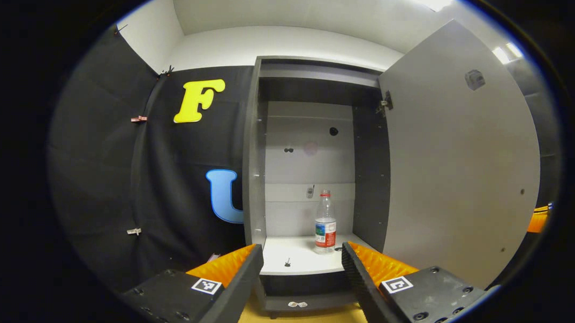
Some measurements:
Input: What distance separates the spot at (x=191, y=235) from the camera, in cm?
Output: 77.8
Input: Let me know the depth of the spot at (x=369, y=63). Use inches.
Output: 45.0
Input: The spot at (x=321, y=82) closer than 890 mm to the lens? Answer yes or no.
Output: Yes
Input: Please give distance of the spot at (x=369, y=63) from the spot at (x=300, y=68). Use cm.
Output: 119.1
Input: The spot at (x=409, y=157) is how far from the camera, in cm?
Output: 32.1
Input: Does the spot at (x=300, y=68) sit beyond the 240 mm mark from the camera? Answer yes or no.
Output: Yes
